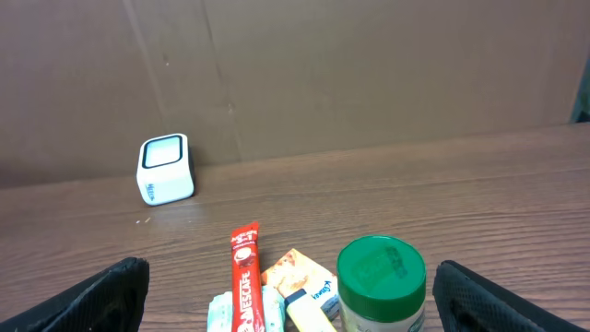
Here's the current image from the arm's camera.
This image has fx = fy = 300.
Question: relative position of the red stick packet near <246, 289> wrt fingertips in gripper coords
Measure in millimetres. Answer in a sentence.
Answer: Along the gripper's own axes, the red stick packet near <246, 289> is offset from the fingertips by 42 millimeters to the left, 144 millimeters down and 127 millimeters forward.

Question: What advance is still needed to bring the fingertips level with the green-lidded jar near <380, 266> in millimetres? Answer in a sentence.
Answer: Projected onto the approach axis, the distance from the fingertips to the green-lidded jar near <380, 266> comes to 97 millimeters.

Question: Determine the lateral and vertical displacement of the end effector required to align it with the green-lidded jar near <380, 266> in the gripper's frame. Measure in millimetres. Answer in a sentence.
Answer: It's 64 millimeters to the right and 88 millimeters down in the gripper's frame.

